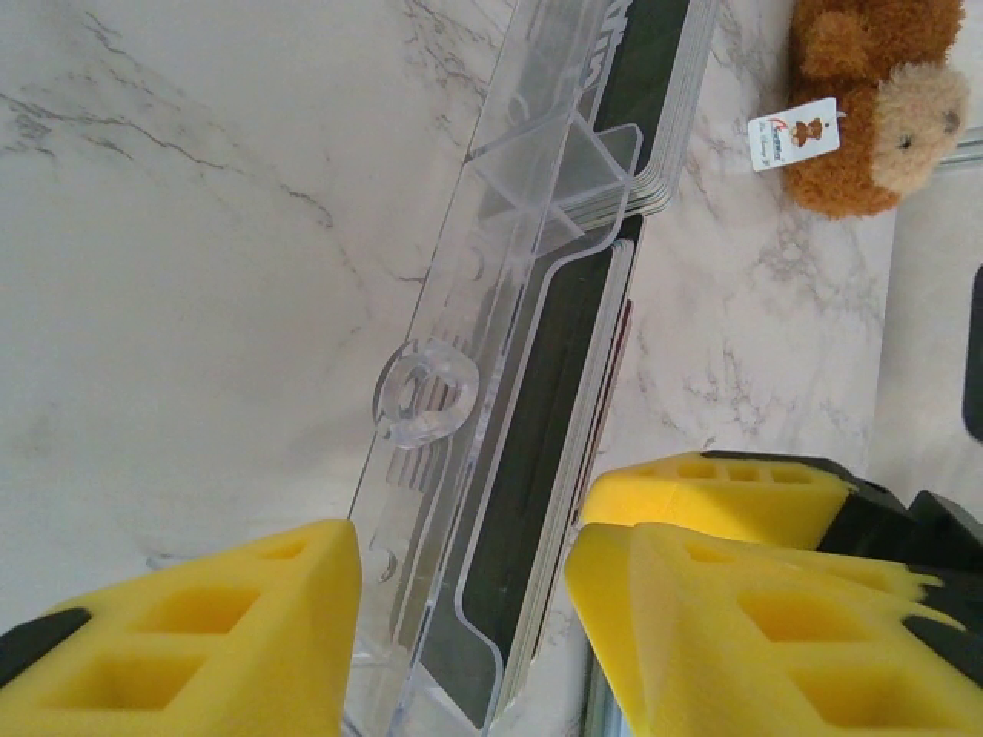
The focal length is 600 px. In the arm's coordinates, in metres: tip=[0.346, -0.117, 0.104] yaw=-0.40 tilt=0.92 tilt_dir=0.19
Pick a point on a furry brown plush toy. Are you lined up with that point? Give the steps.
Furry brown plush toy: pixel (871, 54)
Going straight down, the gripper lands at: (239, 462)
Offset right in the picture ≈ 0.368 m
Offset up in the picture ≈ 0.209 m
Picture right, in the arm's axes = (cos(yaw), sin(yaw)) = (cos(-0.40), sin(-0.40)) = (0.921, -0.389)
Picture up, in the arm's axes = (-sin(yaw), cos(yaw)) = (0.389, 0.921)
Move = offset right × picture right + offset up × picture up = 0.368 × (0.921, -0.389) + 0.209 × (0.389, 0.921) = (0.420, 0.049) m
Target = tip + move = (0.346, -0.117) + (0.420, 0.049) = (0.766, -0.068) m
Length of the move = √(0.420² + 0.049²) = 0.423 m
Lined up (within 0.02 m)? 0.423 ≥ 0.02, so no
